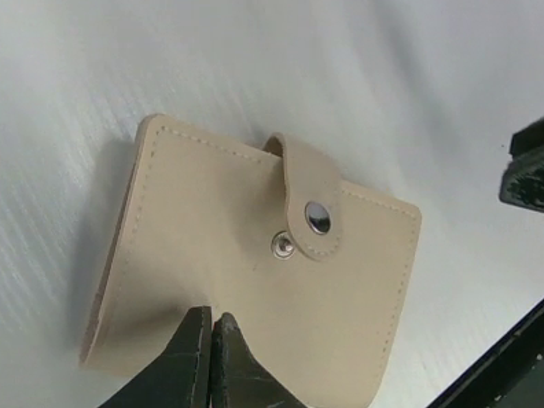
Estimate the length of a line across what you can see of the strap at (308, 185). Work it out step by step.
Actual span ≈ 3.8 cm
Endpoints: (295, 139), (330, 256)
Span in pixels = √((330 − 295)² + (256 − 139)²) = 122 px
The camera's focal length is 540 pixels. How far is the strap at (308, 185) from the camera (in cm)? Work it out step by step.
Distance = focal length × actual span ÷ span in pixels = 540 × 3.8 ÷ 122 = 16.8 cm
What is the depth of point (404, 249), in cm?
18.5
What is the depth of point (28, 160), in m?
0.151
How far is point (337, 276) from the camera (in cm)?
17.6
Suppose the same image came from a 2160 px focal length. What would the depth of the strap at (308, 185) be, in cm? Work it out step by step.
Distance = focal length × actual span ÷ span in pixels = 2160 × 3.8 ÷ 122 = 67.3 cm
